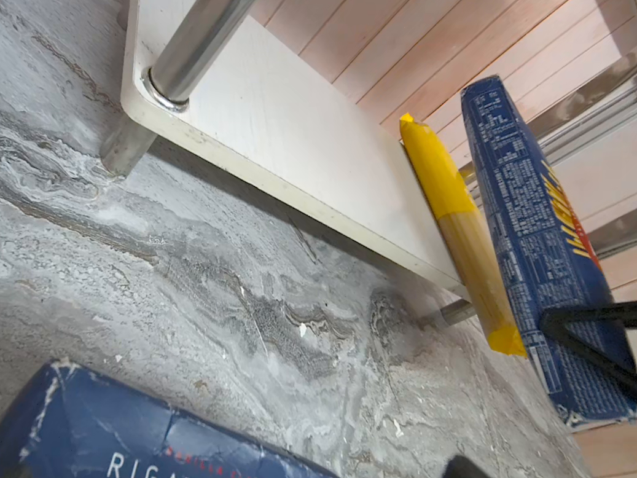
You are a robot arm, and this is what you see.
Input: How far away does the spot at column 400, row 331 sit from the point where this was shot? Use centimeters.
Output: Roughly 45.3 centimeters.
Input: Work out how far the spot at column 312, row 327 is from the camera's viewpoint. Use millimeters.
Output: Looks like 337 millimeters.
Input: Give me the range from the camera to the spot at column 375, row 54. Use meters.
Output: 0.655 meters or so.
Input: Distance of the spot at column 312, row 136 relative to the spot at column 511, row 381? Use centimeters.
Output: Looks like 48.0 centimeters.
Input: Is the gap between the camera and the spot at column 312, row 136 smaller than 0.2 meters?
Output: no
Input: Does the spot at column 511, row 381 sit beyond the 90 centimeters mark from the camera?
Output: no
